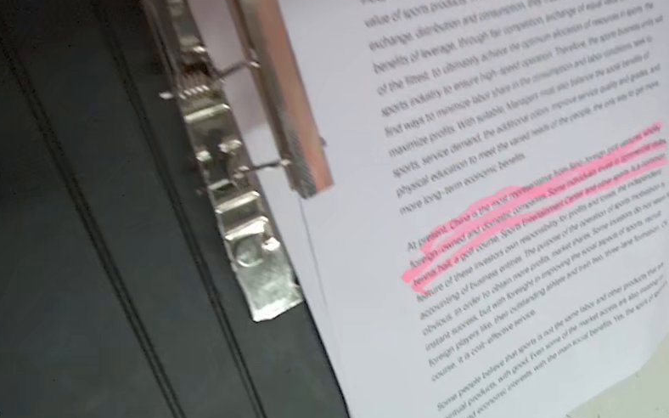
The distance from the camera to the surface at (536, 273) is twenty-three centimetres.
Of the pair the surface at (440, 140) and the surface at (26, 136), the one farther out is the surface at (440, 140).
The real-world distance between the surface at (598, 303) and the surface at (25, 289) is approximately twenty-two centimetres.
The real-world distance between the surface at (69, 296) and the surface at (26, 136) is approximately four centimetres.
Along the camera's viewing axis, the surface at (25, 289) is fifteen centimetres out.
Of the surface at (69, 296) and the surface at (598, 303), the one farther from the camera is the surface at (598, 303).
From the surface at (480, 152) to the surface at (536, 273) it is six centimetres.
